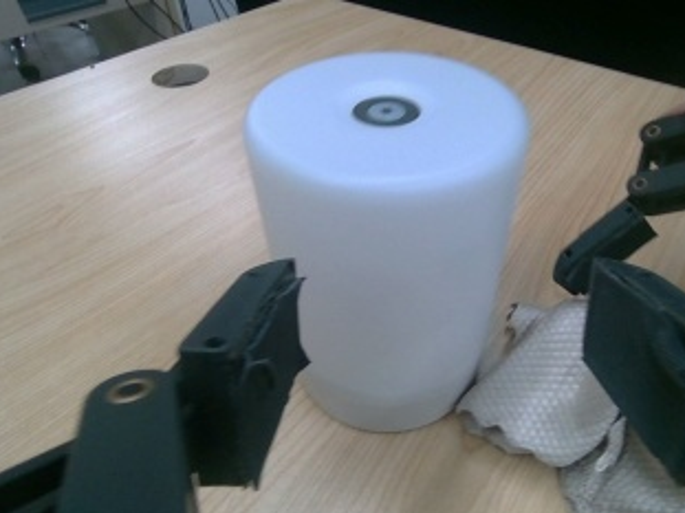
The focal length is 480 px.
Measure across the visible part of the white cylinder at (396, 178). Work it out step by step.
Actual size: about 13.6 cm
Opposite edges: (369, 54), (447, 409)
Size in pixels = sqrt((447 - 369)^2 + (409 - 54)^2) = 363 px
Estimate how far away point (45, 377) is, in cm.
21.1
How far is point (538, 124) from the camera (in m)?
0.369
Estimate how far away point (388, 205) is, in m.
0.119
